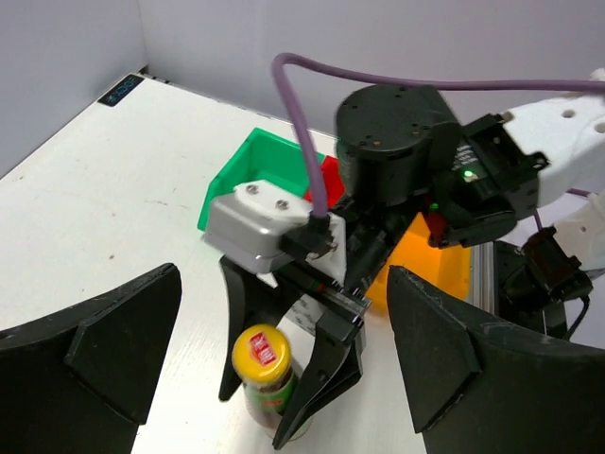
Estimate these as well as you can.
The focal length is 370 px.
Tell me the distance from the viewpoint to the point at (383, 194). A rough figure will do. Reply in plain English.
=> The point at (383, 194) is at a depth of 0.23 metres.
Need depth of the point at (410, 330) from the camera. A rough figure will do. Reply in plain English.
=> From the lens, the point at (410, 330) is about 0.12 metres away.
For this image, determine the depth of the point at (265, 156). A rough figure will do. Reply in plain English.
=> The distance from the camera to the point at (265, 156) is 0.61 metres.
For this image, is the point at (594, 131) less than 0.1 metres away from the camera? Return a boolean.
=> False
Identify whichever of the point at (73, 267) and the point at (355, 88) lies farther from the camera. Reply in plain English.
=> Checking the point at (73, 267) against the point at (355, 88), the farther from the camera turns out to be the point at (355, 88).
